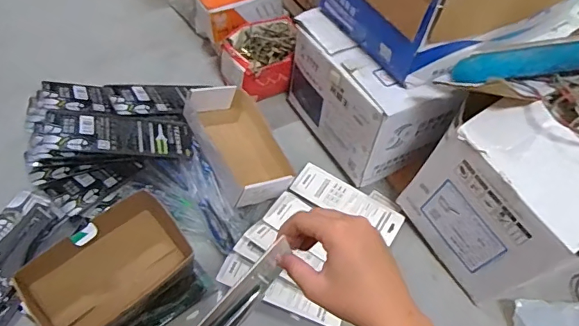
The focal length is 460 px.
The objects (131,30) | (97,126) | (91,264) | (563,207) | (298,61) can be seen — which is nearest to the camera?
(563,207)

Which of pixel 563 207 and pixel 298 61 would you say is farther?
pixel 298 61

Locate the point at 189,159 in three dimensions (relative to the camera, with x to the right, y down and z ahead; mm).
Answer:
(-193, -5, 877)

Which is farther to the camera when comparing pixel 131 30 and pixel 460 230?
pixel 131 30

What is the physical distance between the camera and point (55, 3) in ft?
3.903

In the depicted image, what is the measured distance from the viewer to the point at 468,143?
71.7 cm

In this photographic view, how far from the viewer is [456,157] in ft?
2.461

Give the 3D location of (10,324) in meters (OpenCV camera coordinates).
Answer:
(-0.432, 0.251, 0.686)

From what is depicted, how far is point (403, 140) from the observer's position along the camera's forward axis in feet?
2.907

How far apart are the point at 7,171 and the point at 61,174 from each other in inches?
11.10

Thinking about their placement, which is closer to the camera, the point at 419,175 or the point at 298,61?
the point at 419,175

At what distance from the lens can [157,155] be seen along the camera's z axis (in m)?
0.871

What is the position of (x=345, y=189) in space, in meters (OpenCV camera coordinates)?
(0.115, 0.055, 0.959)

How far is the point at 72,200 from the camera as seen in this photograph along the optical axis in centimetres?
81.9

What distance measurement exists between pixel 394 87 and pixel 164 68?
2.071 feet

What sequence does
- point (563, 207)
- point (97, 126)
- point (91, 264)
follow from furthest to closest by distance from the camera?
point (97, 126), point (91, 264), point (563, 207)

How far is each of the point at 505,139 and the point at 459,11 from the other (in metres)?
0.206

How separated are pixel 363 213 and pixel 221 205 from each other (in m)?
0.282

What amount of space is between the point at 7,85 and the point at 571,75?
114.0 cm

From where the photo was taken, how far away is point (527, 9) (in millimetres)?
823

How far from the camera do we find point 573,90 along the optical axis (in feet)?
2.398

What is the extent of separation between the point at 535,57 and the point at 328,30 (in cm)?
37.4

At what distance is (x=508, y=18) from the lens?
0.818 meters
